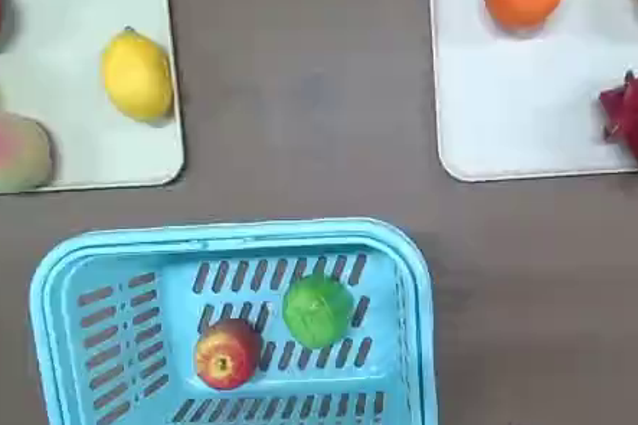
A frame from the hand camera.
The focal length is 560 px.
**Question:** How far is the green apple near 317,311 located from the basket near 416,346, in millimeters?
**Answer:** Approximately 146 mm.

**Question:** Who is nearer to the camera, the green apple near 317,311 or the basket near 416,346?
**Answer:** The basket sits closer.

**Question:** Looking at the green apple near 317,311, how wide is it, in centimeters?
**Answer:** That'd be about 7.7 cm.

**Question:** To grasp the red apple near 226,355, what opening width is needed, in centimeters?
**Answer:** 6.4 cm, roughly.

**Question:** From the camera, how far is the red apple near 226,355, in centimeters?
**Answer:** Estimated at 57.1 cm.

